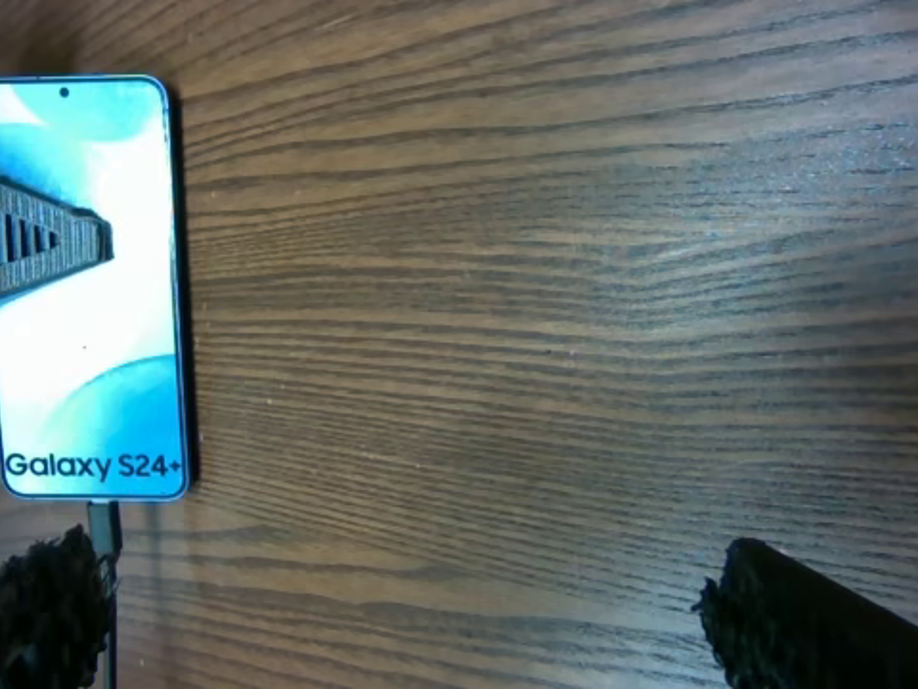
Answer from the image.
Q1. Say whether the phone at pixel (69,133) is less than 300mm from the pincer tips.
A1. yes

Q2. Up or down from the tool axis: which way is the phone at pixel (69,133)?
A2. up

